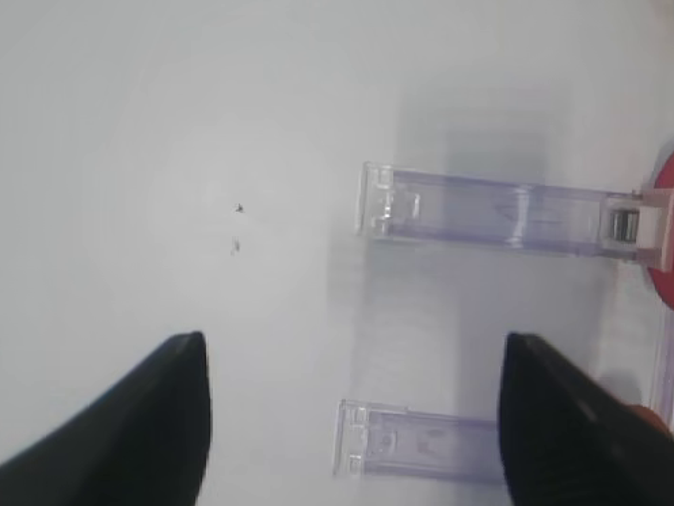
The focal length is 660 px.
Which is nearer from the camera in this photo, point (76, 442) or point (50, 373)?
point (76, 442)

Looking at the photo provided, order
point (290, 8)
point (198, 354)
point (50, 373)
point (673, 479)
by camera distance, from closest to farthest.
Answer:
point (673, 479)
point (198, 354)
point (290, 8)
point (50, 373)

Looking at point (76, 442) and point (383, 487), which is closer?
point (76, 442)

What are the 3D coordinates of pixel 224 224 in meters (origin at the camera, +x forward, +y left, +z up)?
(0.346, 0.058, 0.015)

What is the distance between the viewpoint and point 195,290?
35.0cm

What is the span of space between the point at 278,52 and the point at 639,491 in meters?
0.298

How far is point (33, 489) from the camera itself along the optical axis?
73 mm

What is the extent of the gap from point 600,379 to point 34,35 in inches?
13.41

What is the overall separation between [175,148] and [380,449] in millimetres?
190

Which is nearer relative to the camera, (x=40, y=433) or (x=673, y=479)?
(x=673, y=479)

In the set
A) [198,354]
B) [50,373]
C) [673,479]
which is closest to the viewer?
[673,479]

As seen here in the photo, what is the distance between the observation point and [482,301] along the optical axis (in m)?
0.349

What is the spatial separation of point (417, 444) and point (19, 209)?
0.785 feet

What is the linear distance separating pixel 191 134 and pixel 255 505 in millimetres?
197

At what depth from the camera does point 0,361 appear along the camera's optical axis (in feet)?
1.170

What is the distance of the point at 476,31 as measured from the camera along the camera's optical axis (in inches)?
13.03

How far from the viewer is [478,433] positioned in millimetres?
356

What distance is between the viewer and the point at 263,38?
33.3 cm

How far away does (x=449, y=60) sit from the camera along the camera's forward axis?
0.333 meters

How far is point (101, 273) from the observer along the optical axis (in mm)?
350

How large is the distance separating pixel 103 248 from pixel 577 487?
0.996 ft

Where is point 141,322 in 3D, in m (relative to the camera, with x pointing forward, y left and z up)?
(0.353, 0.102, -0.036)

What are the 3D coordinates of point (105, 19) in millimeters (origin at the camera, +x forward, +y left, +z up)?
(334, 117, 118)
